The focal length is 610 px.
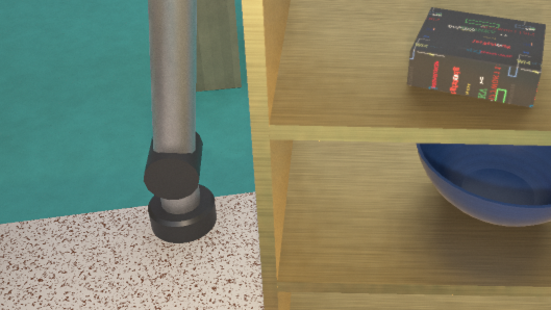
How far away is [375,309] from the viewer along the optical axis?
2.065ft

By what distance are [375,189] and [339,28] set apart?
15.5 cm

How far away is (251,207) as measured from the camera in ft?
2.55

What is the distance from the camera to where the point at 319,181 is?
56.7 centimetres

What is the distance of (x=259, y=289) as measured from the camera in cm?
67.4

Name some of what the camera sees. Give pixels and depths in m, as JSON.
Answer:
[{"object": "box", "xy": [478, 56], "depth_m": 0.389}]

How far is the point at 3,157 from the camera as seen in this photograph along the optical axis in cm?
217.8

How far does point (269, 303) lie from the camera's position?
0.49m

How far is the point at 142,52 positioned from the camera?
275.8 centimetres

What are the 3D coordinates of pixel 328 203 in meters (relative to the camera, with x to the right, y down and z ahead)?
(0.048, 0.043, 0.543)

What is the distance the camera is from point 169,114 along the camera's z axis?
640 mm

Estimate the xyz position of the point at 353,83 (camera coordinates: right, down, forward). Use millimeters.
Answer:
(55, -50, 422)

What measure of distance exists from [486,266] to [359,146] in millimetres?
185
